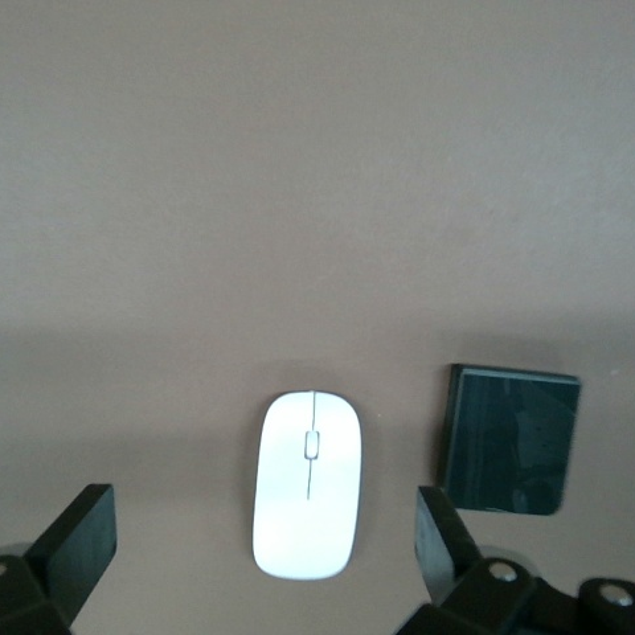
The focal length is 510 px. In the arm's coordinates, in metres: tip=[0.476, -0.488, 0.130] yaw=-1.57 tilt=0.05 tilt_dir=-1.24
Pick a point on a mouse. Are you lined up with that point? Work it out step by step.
Mouse: pixel (310, 449)
Spot straight below the gripper: (269, 421)
Gap right in the picture ~ 0.022 m
Gap up in the picture ~ -0.015 m
Picture right, in the arm's axes = (cos(yaw), sin(yaw)) = (cos(-1.57), sin(-1.57)) = (0.001, -1.000)
Picture up, in the arm's axes = (-sin(yaw), cos(yaw)) = (1.000, 0.001)
Move = gap right * picture right + gap up * picture up = 0.022 * (0.001, -1.000) + (-0.015) * (1.000, 0.001) = (-0.015, -0.022) m
New position = tip + move = (0.476, -0.488) + (-0.015, -0.022) = (0.461, -0.510) m
Distance to move = sqrt((-0.015)**2 + (-0.022)**2) = 0.027 m
Lined up (within 0.02 m)? 0.027 >= 0.02, so no
